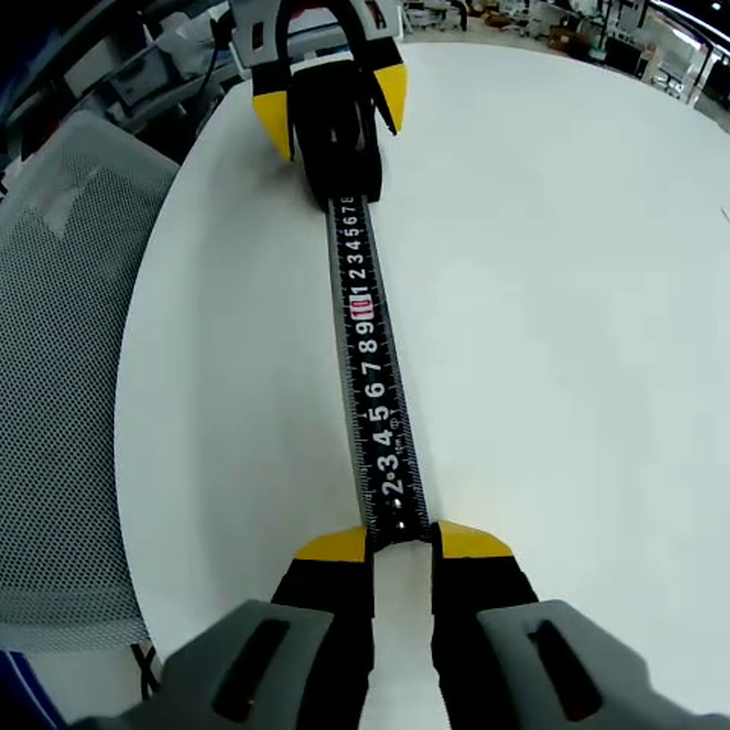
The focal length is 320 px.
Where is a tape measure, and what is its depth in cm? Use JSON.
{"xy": [382, 444], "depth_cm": 12.2}
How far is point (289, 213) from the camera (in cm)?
18.3
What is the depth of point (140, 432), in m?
0.143
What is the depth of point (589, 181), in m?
0.188
